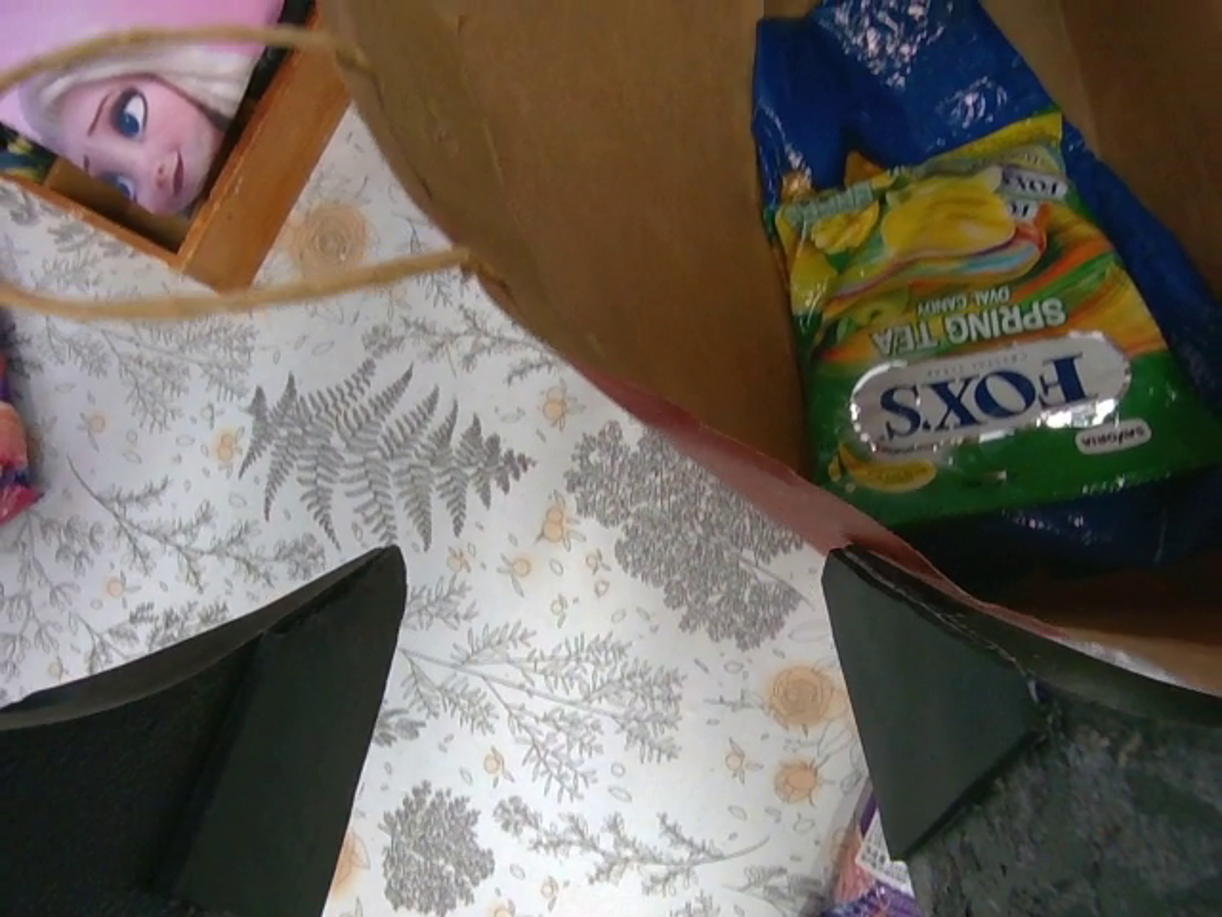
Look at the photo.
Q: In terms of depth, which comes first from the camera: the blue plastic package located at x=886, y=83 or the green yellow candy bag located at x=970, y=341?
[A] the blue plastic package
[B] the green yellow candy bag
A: B
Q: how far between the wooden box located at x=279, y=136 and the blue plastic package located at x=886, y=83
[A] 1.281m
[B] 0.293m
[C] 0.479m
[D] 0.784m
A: B
